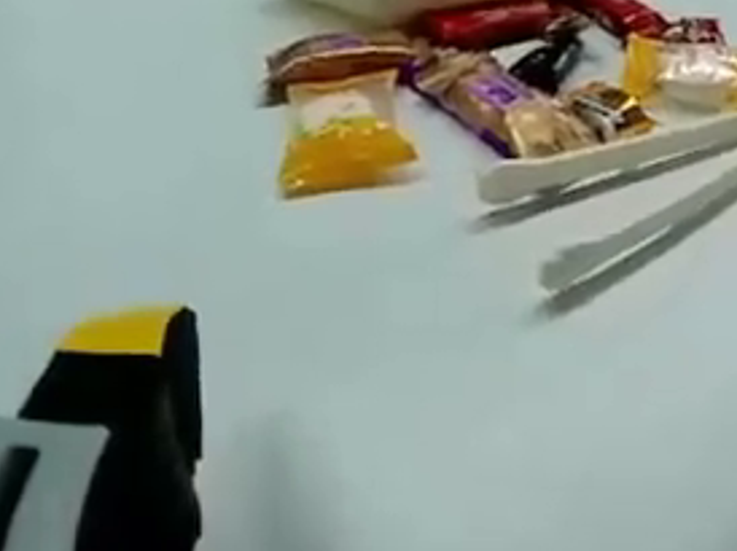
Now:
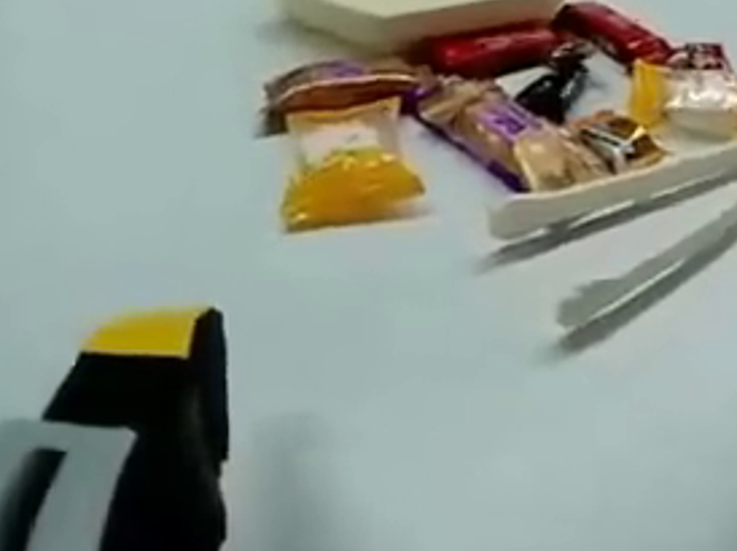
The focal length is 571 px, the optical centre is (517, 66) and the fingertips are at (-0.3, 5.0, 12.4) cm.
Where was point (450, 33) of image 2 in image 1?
[448, 7]
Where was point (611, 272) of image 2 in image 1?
[597, 237]
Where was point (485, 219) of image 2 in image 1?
[474, 183]
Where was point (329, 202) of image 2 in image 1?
[325, 169]
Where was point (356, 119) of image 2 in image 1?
[353, 89]
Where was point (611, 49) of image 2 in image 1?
[607, 23]
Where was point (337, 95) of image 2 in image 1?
[336, 66]
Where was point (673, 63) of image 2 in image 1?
[668, 37]
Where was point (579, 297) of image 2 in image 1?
[563, 261]
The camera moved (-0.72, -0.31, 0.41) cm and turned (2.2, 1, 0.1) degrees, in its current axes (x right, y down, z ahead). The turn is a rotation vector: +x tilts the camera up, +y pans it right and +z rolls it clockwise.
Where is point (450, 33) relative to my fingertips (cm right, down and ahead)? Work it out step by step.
Same point in image 1: (448, 7)
Lens distortion: small
Without the rotation = (448, 7) rotated by (-2.2, -1, -0.1) degrees = (438, 29)
Parallax in x = 438 - 450 = -12 px
Pixels from centre = 438 - 517 = -79 px
Depth = (focal length · move right - pixels from centre · move ahead) / parallax = (571 · (-0.72) - (-79) · 0.41) / (-12) = (-411.12 - (-32.39)) / (-12) = -378.73 / (-12) = 31.6 cm
Right of the camera = (x - centre x) · depth / focal length = (450 - 517) · 31.6 / 571 = -3.7 cm
Down from the camera = (y - centre y) · depth / focal length = (33 - 66) · 31.6 / 571 = -1.8 cm
From the fingertips = (right, down, depth) - fingertips = (-3.7, -1.8, 31.6) - (-0.3, 5.0, 12.4) = (-3.4, -6.8, 19.2) cm
Is that point where the fingertips would close? no
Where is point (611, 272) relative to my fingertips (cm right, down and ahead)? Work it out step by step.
Same point in image 1: (597, 237)
Lens distortion: too large to triangulate
Estimated depth ≈ 18.1 cm
Right of the camera ≈ 3.1 cm
Down from the camera ≈ 7.0 cm
From the fingertips = (right, down, depth) - fingertips = (3.1, 7.0, 18.1) - (-0.3, 5.0, 12.4) = (3.4, 2.0, 5.7) cm
Is that point where the fingertips would close? no
